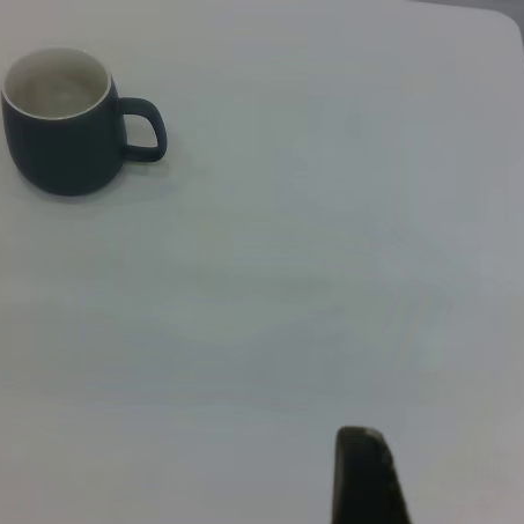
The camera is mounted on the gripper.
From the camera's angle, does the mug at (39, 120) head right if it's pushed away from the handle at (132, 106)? No.
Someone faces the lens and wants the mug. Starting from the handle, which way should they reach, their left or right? Right.
